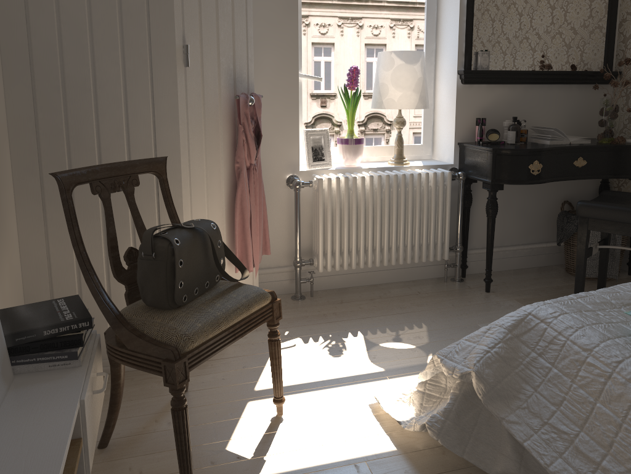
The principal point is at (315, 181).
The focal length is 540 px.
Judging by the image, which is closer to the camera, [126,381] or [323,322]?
[126,381]

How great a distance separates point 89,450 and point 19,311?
422mm

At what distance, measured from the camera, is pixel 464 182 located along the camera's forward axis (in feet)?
10.5

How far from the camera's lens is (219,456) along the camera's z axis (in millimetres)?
1703

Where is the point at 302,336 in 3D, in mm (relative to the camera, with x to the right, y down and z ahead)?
(-59, 718, 2532)

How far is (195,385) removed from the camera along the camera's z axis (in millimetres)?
2115

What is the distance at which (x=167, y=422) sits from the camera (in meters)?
1.88

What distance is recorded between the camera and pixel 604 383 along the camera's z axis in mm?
1299

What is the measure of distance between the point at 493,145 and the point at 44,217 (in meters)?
2.26

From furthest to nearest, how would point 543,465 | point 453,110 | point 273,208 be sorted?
point 453,110 → point 273,208 → point 543,465

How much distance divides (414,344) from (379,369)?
0.29m

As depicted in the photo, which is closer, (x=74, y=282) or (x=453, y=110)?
(x=74, y=282)

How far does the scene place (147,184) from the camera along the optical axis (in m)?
2.15

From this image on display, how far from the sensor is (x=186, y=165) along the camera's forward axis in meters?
2.20

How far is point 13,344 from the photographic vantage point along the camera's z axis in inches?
52.0

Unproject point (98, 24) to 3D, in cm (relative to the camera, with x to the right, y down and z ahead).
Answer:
(-80, -58, 201)

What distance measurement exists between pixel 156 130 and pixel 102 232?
0.45 meters

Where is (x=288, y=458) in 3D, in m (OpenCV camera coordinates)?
(-0.08, 0.86, 1.69)

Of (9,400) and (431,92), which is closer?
(9,400)

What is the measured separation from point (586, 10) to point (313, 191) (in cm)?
203

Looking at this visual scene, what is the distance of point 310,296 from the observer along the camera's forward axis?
3.02m

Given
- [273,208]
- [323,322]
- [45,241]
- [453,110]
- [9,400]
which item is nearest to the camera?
[9,400]

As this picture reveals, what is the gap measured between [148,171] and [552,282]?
2476mm
